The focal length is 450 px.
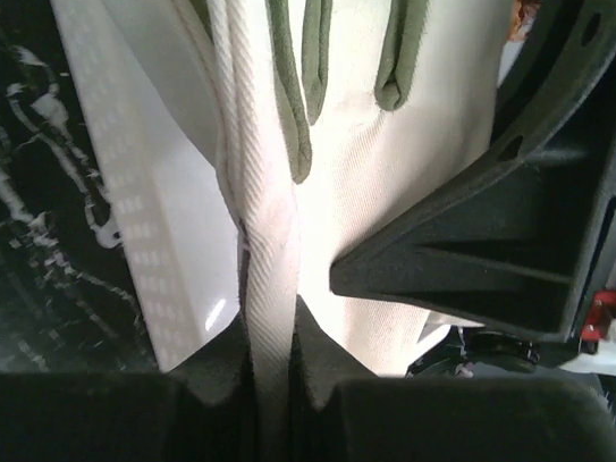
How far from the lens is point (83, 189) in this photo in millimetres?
253

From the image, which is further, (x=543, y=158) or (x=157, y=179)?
(x=157, y=179)

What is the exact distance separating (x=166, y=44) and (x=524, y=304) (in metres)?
0.138

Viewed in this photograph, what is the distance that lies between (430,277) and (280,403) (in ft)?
0.279

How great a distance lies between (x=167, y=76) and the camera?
0.118 metres

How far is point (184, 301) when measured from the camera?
266mm

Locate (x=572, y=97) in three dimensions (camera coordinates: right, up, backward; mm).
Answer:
(66, 33, -115)

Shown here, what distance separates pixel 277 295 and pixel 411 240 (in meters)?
0.072

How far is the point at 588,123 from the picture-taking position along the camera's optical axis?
12.1cm

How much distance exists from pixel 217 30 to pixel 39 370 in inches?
8.89

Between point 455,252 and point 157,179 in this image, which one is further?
point 157,179

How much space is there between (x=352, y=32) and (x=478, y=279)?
92mm

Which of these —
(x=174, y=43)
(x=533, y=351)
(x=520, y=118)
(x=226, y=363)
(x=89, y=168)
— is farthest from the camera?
(x=533, y=351)

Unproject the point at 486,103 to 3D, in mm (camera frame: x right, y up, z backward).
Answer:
(56, 40, -146)

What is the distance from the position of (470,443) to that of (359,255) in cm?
13.2

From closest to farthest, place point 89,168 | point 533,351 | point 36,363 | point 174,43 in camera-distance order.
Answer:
point 174,43 < point 36,363 < point 89,168 < point 533,351

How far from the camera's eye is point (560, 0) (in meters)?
0.134

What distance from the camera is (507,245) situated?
0.149m

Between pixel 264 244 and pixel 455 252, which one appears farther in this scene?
pixel 455 252

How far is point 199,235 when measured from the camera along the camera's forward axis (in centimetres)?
27.6

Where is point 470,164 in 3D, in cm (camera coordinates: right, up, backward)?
(5.4, 2.2, -15.3)

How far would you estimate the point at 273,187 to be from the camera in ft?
0.317

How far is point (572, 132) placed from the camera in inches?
4.84
